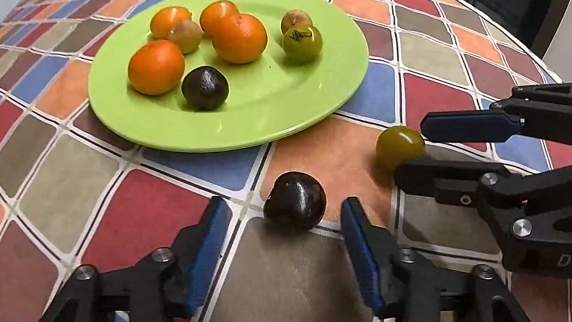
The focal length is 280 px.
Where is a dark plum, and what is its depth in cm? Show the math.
Position in the image: (295, 201)
Endpoints: (284, 230), (310, 175)
Size in the image = sqrt((310 - 284)^2 + (230 - 175)^2) = 61 px
Physical size ≈ 2.7 cm
Distance from the camera = focal length * physical size / size in the image = 280 * 2.7 / 61 = 12.4 cm
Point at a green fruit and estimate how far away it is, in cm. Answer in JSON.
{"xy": [400, 147], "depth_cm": 13.3}
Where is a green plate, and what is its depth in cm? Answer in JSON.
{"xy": [332, 92], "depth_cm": 16.4}
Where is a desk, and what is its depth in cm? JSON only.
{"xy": [445, 38], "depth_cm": 26.4}
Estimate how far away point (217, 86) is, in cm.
16.1
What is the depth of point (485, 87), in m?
0.21
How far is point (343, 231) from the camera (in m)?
0.12
